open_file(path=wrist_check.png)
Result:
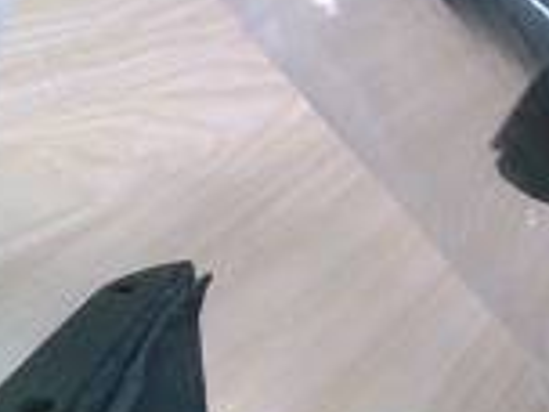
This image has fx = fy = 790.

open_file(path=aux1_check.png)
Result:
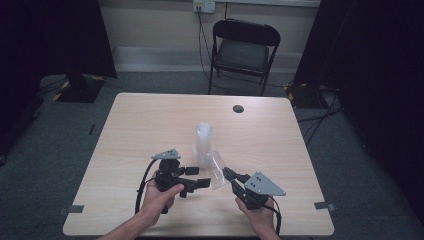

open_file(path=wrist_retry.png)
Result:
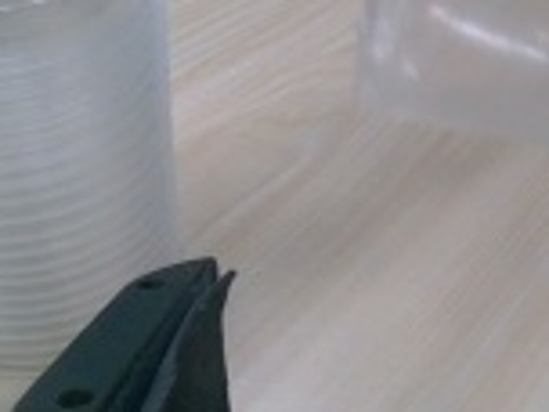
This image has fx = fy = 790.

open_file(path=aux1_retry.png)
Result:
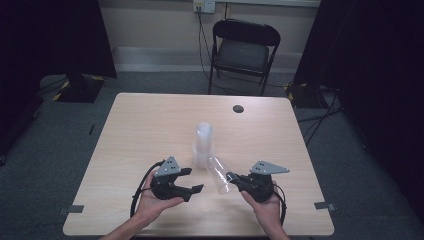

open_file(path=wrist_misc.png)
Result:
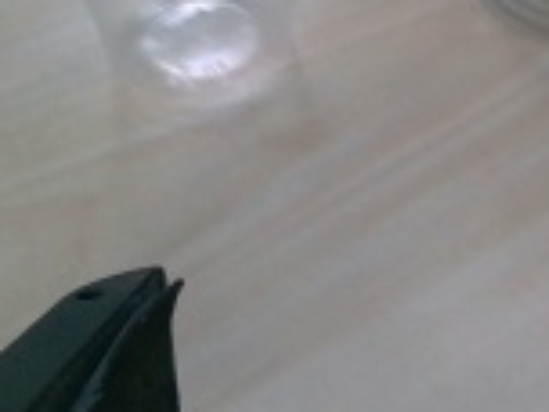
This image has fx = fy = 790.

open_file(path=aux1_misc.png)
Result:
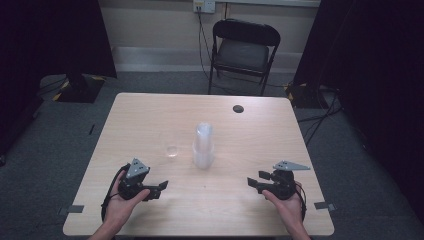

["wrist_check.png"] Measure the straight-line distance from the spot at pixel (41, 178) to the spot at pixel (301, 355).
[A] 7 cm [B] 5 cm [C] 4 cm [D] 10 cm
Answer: [D] 10 cm
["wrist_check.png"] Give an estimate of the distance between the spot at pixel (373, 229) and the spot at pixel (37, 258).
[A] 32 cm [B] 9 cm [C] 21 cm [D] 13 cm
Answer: [D] 13 cm
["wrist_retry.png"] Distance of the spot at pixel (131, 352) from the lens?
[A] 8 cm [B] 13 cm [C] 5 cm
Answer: [A] 8 cm
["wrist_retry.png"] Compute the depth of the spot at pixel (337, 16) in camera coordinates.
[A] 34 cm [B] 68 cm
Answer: [A] 34 cm
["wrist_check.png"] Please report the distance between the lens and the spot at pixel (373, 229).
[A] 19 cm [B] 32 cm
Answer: [B] 32 cm
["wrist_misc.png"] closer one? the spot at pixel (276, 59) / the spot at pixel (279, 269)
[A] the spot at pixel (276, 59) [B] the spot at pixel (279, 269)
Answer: [B] the spot at pixel (279, 269)
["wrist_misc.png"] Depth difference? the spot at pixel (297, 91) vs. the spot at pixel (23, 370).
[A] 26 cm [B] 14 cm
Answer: [B] 14 cm
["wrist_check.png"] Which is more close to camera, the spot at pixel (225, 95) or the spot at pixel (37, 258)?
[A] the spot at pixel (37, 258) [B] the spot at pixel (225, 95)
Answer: [A] the spot at pixel (37, 258)
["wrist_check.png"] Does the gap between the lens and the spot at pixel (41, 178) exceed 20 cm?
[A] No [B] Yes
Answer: [B] Yes
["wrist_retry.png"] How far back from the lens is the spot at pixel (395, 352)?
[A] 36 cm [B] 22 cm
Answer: [B] 22 cm
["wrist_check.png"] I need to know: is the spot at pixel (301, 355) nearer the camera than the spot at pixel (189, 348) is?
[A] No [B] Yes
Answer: [A] No
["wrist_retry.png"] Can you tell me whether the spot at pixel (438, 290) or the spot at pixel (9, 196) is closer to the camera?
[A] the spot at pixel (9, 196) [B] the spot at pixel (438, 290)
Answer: [A] the spot at pixel (9, 196)
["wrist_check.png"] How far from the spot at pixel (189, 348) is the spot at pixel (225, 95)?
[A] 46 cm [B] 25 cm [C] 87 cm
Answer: [B] 25 cm
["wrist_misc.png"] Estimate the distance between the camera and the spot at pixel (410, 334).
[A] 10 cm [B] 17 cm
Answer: [B] 17 cm
